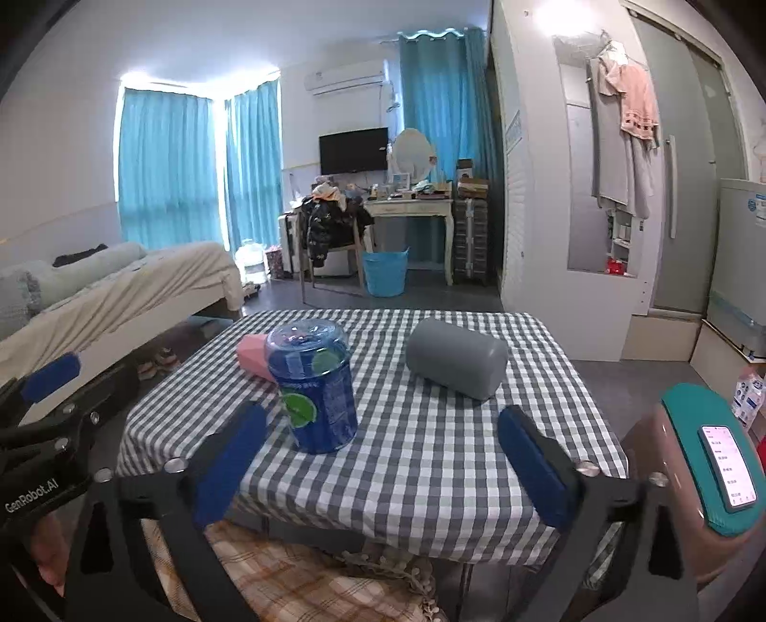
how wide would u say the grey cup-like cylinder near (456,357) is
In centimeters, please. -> roughly 6.7 centimeters
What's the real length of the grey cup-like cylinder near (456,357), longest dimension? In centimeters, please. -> roughly 11.6 centimeters
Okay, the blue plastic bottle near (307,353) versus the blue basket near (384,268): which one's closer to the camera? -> the blue plastic bottle
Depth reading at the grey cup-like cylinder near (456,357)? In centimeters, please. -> roughly 30.2 centimeters
